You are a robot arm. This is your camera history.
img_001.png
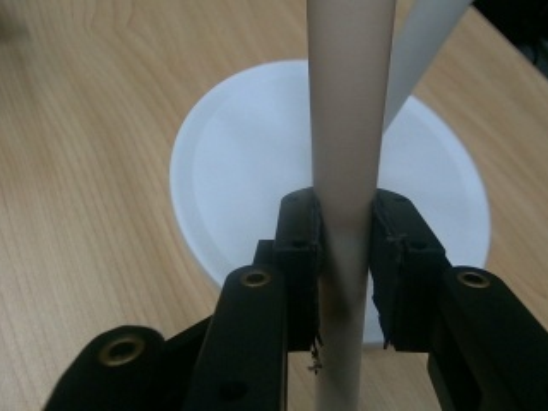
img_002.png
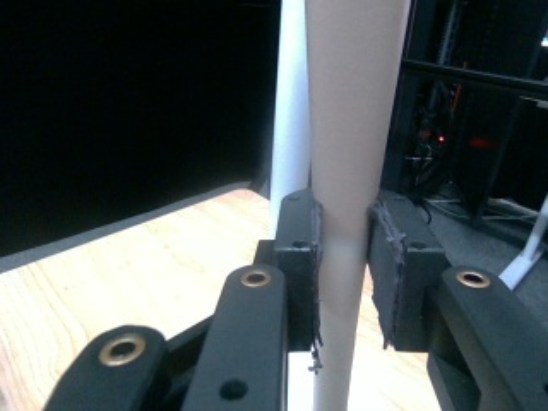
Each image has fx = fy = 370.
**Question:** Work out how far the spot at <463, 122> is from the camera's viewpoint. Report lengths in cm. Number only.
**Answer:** 176.7

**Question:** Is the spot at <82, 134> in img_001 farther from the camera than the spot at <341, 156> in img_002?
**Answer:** yes

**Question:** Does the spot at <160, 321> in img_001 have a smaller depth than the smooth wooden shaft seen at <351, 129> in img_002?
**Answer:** no

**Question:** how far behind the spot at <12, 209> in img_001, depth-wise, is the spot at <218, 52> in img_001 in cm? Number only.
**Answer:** 8.6

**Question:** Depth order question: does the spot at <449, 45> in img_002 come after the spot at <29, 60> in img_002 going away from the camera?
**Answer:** yes

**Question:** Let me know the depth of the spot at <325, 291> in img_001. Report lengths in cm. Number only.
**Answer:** 10.6

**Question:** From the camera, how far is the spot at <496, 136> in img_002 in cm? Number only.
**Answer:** 143.7

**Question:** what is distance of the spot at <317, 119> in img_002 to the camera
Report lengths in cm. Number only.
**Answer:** 8.0

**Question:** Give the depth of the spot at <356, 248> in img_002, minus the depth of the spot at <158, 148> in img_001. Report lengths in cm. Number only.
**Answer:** -14.7

